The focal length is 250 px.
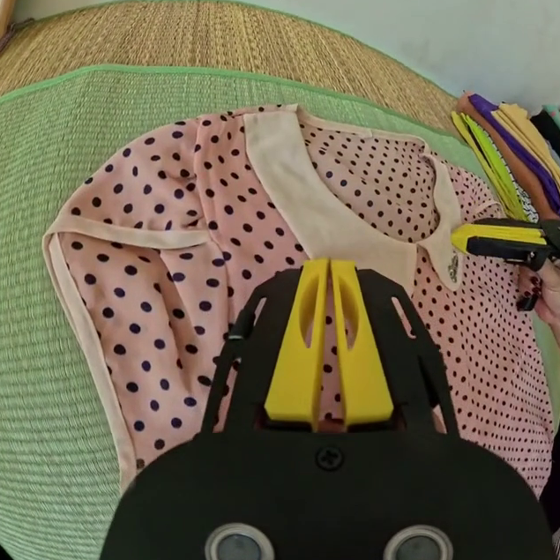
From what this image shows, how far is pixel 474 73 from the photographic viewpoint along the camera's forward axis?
42.8cm

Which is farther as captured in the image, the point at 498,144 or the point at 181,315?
the point at 498,144

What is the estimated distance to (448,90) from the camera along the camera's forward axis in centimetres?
51.1

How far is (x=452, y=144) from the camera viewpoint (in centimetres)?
37.3

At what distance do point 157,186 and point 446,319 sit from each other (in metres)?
0.281

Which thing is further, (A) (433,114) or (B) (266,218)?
(A) (433,114)

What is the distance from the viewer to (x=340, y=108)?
0.261 metres

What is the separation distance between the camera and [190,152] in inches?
6.20

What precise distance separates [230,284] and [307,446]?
11.6 cm

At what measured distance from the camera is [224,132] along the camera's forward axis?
171 mm

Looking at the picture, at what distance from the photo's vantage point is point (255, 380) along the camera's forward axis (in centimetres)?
7.3

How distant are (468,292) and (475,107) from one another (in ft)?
1.693

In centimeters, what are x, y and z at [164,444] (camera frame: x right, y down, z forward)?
(-6.8, 8.9, 11.5)

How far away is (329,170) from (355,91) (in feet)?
0.667

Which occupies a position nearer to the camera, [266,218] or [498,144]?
[266,218]

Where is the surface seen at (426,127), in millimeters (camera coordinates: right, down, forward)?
(257, -284, 348)

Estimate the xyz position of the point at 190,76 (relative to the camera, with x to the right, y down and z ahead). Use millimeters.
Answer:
(-102, -202, 196)

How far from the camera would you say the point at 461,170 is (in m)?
0.313

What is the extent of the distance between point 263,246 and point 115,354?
11.6 cm

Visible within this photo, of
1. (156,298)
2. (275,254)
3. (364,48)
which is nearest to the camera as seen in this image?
(156,298)

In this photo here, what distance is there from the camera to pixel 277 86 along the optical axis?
231mm

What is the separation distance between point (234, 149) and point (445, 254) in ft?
0.817

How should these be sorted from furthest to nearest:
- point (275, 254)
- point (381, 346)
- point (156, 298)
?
point (275, 254)
point (156, 298)
point (381, 346)
